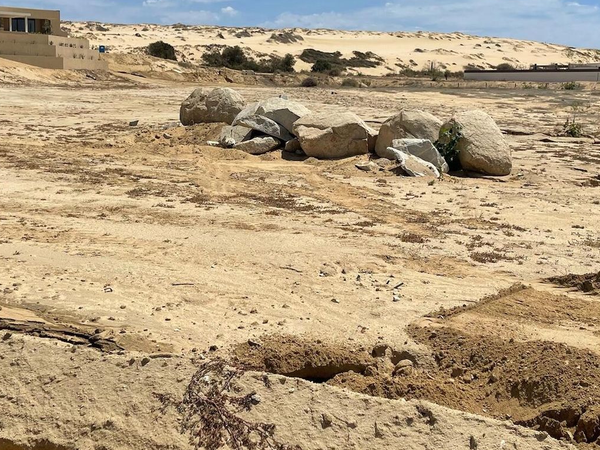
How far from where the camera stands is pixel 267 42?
7653cm

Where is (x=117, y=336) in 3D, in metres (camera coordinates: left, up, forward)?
(1.19, -0.73, 4.93)

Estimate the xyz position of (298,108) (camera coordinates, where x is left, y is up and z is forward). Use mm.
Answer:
(26, 2192, 14107)

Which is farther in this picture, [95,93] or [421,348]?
[95,93]

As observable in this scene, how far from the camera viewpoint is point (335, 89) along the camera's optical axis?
3827 cm

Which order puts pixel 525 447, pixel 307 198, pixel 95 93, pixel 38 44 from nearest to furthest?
pixel 525 447, pixel 307 198, pixel 95 93, pixel 38 44

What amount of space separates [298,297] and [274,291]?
22 cm

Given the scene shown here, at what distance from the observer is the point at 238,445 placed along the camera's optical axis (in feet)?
12.9

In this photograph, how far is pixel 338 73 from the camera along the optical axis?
177 ft

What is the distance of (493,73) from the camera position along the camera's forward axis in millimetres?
52866

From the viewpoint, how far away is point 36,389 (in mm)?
4250

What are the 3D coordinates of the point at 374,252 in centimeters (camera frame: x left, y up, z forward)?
(-72, -26, 742)

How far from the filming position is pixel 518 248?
7853 mm

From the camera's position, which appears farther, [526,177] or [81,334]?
[526,177]

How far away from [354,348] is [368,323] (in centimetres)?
48

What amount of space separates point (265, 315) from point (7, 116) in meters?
15.9

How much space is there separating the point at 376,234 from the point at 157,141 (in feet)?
24.9

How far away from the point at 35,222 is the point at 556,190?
7496 mm

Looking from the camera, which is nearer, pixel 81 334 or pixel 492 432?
pixel 492 432

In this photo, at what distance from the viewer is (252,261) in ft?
22.7

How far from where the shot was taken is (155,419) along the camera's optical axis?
4.05 metres

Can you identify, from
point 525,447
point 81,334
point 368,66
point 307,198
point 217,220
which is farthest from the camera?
point 368,66

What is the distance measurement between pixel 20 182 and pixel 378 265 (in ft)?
18.6
